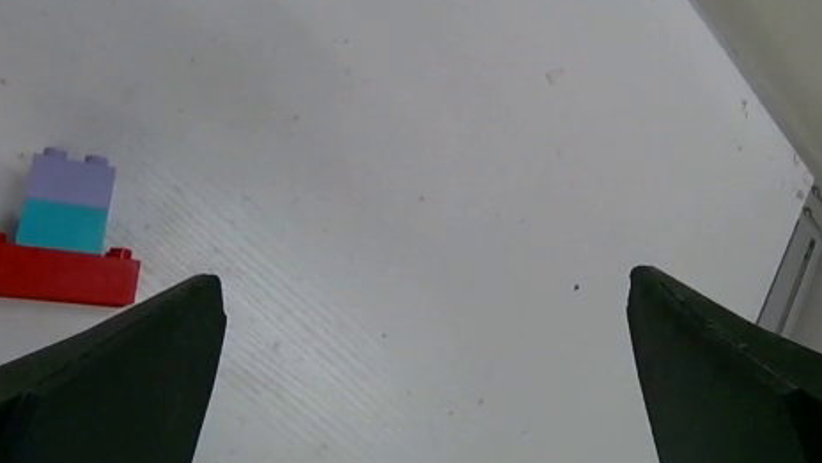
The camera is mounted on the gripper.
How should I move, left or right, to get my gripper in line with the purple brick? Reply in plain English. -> Left, as far as I can tell.
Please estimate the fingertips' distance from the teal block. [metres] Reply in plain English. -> Something like 0.207 meters.
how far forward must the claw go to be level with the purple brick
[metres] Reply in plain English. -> 0.110 meters or so.
